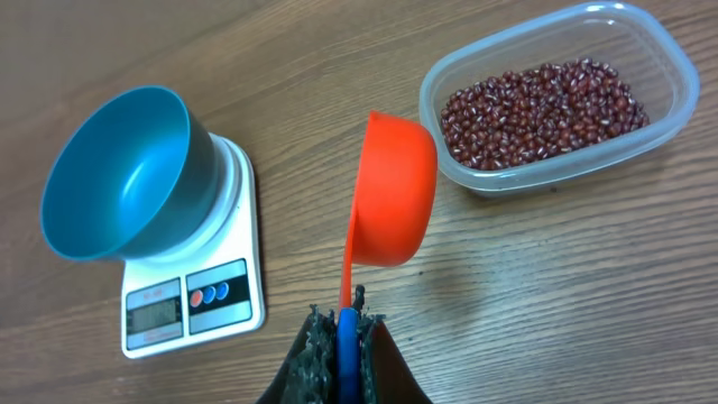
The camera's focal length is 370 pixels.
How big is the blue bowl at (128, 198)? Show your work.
Real size: about 16.1 cm
Opposite edges: (51, 246), (201, 126)
Size in pixels = sqrt((201 - 51)^2 + (246 - 126)^2) = 192 px
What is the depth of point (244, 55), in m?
0.482
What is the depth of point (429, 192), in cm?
13.4
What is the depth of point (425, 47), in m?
0.384
